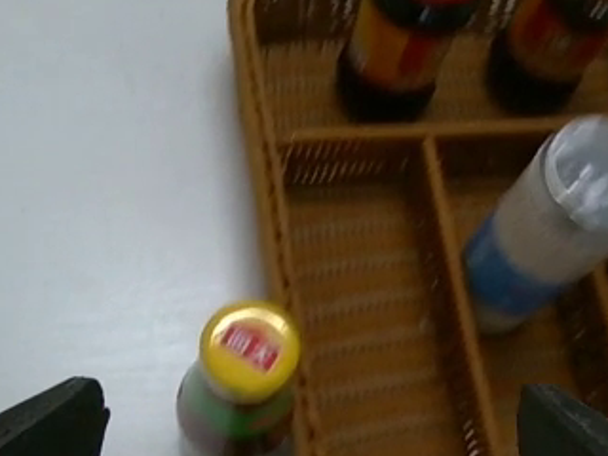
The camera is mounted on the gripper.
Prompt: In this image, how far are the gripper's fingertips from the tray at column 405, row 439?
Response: Approx. 29.3 cm

